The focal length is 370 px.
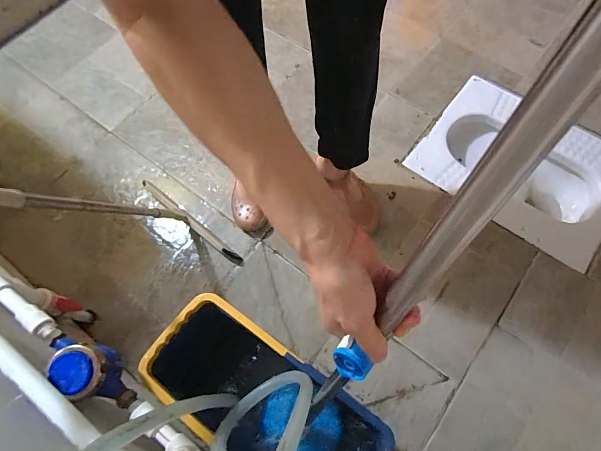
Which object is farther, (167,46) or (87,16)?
(87,16)

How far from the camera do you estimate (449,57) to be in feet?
3.70

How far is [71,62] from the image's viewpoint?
1.33 m

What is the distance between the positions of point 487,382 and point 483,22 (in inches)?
44.75

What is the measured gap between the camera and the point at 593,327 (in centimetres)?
79.4

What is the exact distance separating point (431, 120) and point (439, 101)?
76 millimetres

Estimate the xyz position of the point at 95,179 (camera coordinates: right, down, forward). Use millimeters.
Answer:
(-569, -125, 1104)

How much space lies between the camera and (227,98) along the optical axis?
0.28 m

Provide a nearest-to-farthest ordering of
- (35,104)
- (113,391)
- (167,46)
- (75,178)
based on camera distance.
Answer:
(167,46) < (113,391) < (75,178) < (35,104)

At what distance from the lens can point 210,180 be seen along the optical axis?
1058mm

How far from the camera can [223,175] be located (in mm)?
1060

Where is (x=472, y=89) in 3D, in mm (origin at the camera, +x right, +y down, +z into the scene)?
(513, -400, 1079)

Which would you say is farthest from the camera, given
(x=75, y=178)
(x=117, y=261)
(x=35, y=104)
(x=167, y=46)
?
(x=35, y=104)

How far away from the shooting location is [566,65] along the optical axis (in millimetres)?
146

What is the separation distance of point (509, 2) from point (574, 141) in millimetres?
637

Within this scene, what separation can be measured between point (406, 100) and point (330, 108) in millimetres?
552

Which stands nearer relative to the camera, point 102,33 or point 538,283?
point 538,283

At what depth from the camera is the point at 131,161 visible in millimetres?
1124

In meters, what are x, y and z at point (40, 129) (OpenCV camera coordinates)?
(-0.765, -0.280, 1.190)

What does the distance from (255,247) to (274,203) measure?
68.1cm

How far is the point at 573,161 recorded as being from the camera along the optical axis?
0.97 metres

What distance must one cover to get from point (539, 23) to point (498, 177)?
148.6 cm
